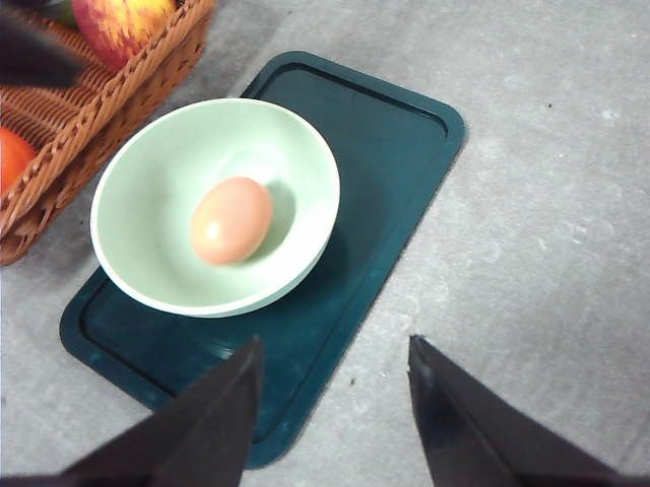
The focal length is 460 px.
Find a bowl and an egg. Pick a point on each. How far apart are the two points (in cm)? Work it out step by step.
Bowl: pixel (133, 192), depth ≈ 26.7 cm
Egg: pixel (231, 219), depth ≈ 25.9 cm
Difference across the image ≈ 6.0 cm
Depth difference = 26.7 − 25.9 = 0.8 cm
Straight-line distance = √(difference across the image² + depth difference²) = √(6.0² + 0.8²) = 6.1 cm
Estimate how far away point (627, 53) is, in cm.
34.5
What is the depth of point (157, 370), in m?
0.266
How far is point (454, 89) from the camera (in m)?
0.342
